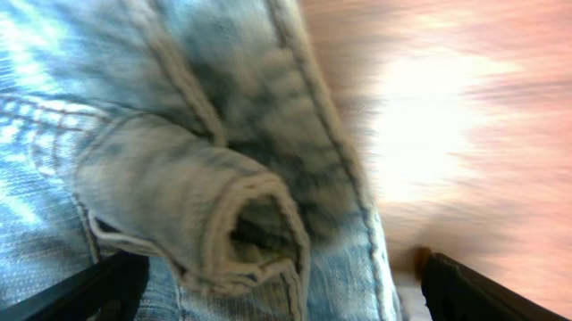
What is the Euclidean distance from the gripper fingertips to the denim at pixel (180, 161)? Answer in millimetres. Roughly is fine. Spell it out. Forty-six millimetres.
